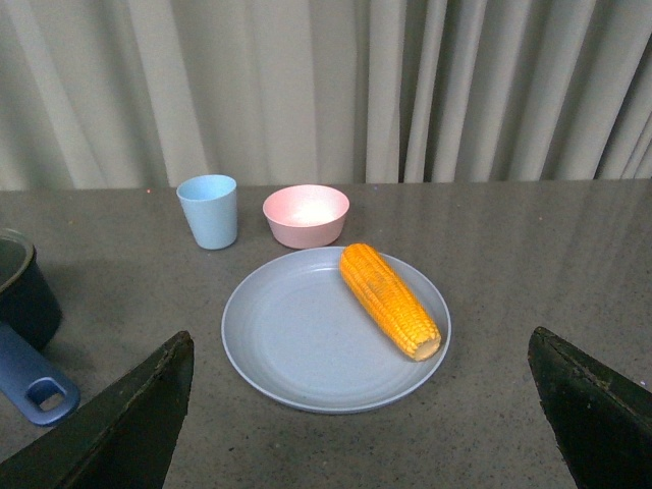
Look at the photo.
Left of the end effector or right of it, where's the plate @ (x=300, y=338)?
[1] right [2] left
2
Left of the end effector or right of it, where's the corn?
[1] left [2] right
2
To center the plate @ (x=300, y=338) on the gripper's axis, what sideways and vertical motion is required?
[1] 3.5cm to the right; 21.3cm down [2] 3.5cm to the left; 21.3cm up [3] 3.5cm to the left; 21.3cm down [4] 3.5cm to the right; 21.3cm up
3
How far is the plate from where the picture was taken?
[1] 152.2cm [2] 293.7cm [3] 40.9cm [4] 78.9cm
3
